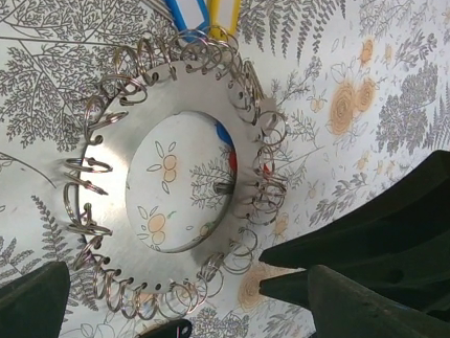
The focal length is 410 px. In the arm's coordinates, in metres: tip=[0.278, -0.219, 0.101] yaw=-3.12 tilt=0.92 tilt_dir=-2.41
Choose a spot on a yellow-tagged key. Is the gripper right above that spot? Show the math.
Yellow-tagged key: at (218, 12)
Where the gripper would land: (72, 220)
Error right in the picture ≈ 0.095 m
Error up in the picture ≈ 0.103 m
Picture right, in the arm's axes = (cos(yaw), sin(yaw)) = (cos(-3.12), sin(-3.12)) = (-1.000, -0.022)
Picture up, in the arm's axes = (-sin(yaw), cos(yaw)) = (0.022, -1.000)
Move = error right × picture right + error up × picture up = 0.095 × (-1.000, -0.022) + 0.103 × (0.022, -1.000) = (-0.093, -0.105) m
New position = tip + move = (0.278, -0.219) + (-0.093, -0.105) = (0.185, -0.324) m
Distance to move = √((-0.093)² + (-0.105)²) = 0.140 m
Lined up (within 0.02 m)? 0.140 ≥ 0.02, so no
